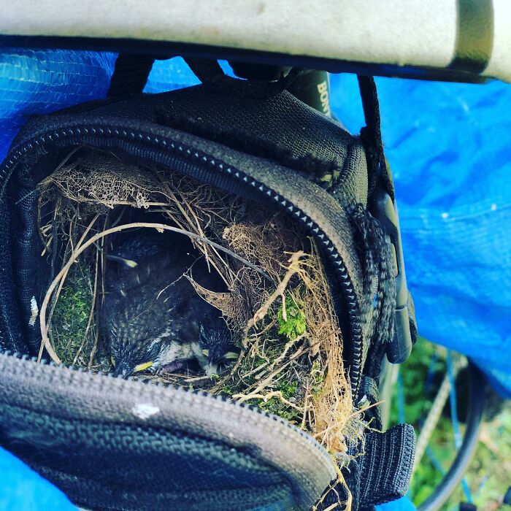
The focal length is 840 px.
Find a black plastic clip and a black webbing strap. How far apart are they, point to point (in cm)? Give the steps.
Black plastic clip: pixel (401, 289), depth ≈ 31.0 cm
Black webbing strap: pixel (373, 135), depth ≈ 30.5 cm
Difference in the image plane ≈ 5.7 cm
Depth difference = 31.0 - 30.5 = 0.5 cm
Distance = √(difference in the image plane² + depth difference²) = √(5.7² + 0.5²) = 5.7 cm
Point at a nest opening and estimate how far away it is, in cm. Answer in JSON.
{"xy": [231, 252], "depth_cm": 28.1}
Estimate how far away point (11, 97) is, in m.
0.28
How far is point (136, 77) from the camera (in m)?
0.30
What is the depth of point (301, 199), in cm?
25.9
